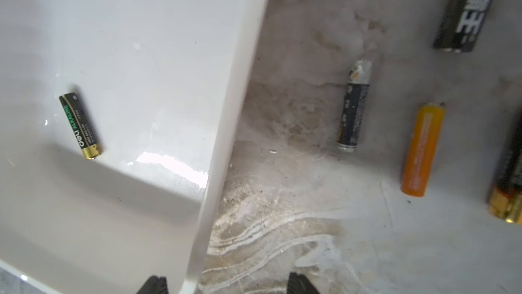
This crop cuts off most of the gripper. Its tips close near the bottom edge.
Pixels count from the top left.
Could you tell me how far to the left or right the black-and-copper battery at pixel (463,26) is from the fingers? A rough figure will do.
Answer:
Something like 9 cm right.
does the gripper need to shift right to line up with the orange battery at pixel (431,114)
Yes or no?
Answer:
Yes.
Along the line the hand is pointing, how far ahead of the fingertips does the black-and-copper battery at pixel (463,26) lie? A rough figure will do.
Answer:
Approx. 5 cm.
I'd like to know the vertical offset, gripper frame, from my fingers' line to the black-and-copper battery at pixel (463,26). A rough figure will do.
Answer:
You need 8 cm up.
